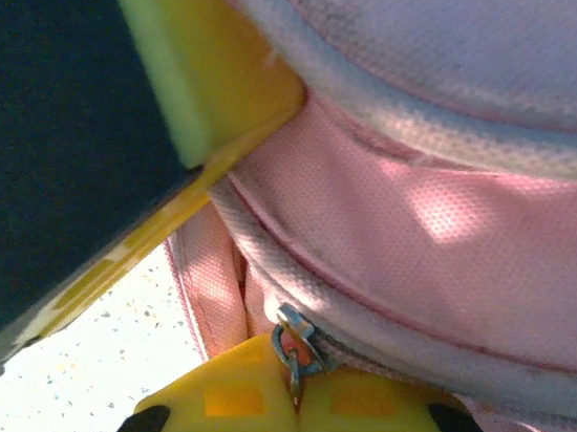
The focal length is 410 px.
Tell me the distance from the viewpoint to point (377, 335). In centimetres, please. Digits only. 6.5
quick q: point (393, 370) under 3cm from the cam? no
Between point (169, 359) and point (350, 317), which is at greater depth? point (169, 359)
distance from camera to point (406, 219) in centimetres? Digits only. 6.4
